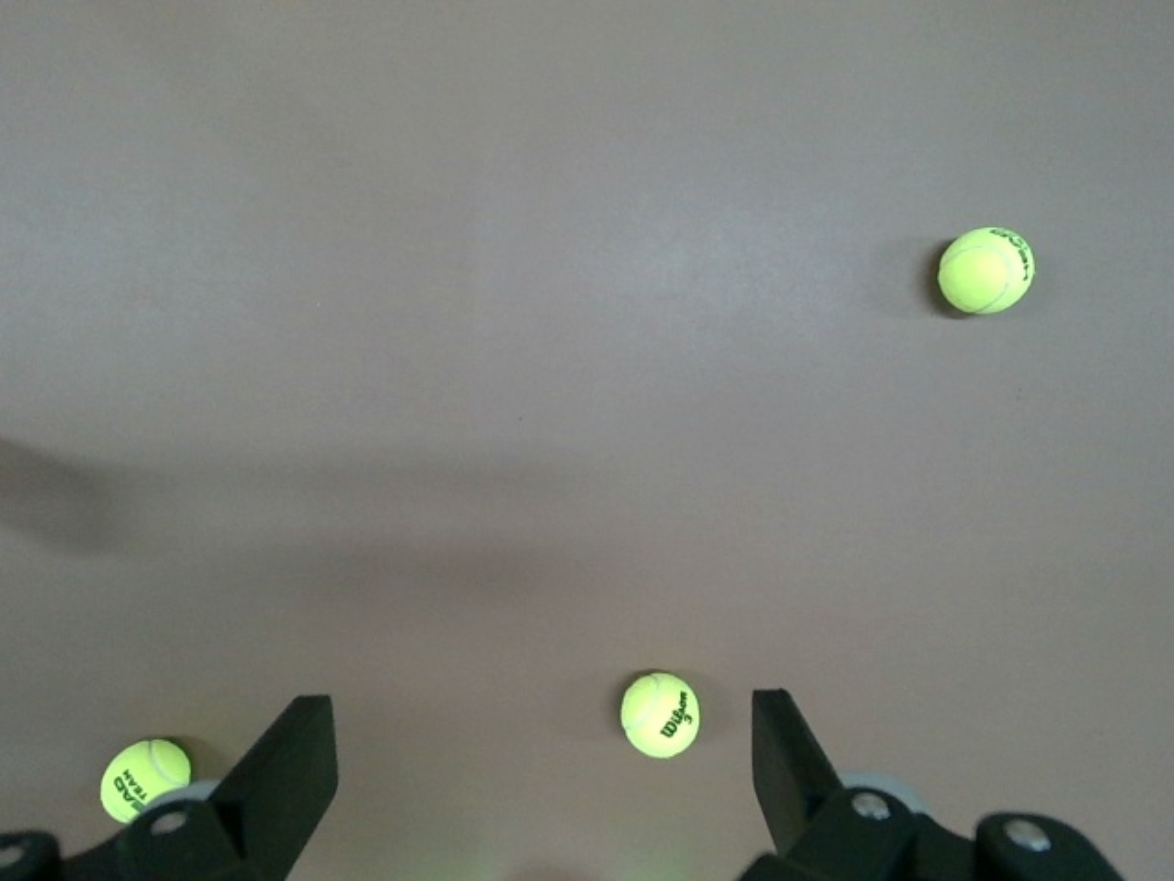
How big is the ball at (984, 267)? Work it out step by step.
Physical size: about 6.3 cm
Opposite edges: (968, 234), (1004, 306)
Size in the image = sqrt((1004 - 968)^2 + (306 - 234)^2) = 80 px
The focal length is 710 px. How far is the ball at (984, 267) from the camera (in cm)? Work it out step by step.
Distance = focal length * physical size / size in the image = 710 * 6.3 / 80 = 55.9 cm
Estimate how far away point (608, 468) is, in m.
0.62
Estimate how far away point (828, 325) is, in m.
0.60
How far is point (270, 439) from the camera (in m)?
0.62
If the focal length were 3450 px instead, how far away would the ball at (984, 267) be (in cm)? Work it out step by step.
Distance = focal length * physical size / size in the image = 3450 * 6.3 / 80 = 271.7 cm
